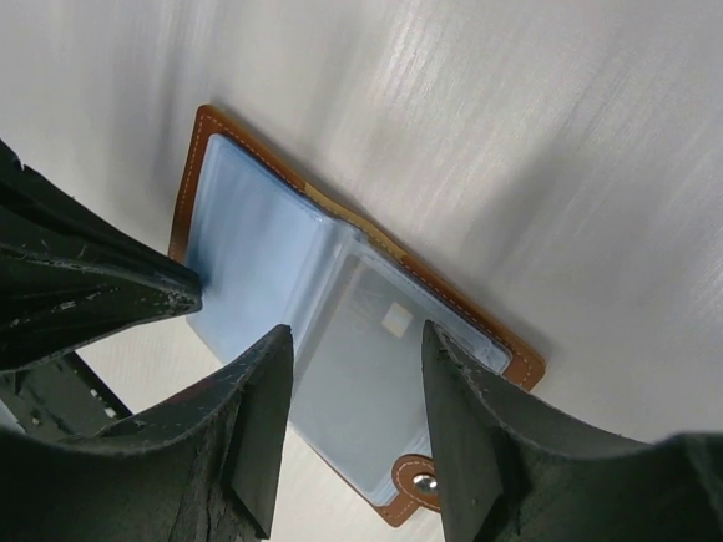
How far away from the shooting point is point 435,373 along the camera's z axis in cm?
12.2

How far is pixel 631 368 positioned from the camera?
0.445 ft

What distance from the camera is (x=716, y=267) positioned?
11.8 centimetres

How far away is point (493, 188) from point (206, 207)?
11.8 cm

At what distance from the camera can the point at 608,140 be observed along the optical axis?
0.123m

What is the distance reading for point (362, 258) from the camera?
0.549 ft

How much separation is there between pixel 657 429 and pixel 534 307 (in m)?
0.048

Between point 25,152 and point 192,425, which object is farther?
point 25,152

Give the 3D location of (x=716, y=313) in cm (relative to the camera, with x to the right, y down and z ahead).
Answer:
(8.9, 1.1, 12.0)

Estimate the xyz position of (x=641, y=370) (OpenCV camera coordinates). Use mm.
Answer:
(78, 28, 134)

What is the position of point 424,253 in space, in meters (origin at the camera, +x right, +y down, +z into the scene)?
(0.021, -0.006, 0.162)

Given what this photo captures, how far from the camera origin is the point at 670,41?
0.110 meters

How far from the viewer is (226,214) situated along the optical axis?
0.195 metres

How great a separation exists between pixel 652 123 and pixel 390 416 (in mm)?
125

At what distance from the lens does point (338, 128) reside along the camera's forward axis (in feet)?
0.545

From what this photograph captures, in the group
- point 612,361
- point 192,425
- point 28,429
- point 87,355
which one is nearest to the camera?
point 192,425

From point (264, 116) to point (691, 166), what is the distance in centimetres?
13.8

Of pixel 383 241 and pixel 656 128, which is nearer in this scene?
pixel 656 128

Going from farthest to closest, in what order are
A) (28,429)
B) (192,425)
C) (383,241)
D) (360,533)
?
(28,429), (360,533), (383,241), (192,425)

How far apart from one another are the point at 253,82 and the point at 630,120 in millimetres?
127

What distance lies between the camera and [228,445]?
3.01 inches

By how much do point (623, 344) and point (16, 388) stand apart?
16.86 inches
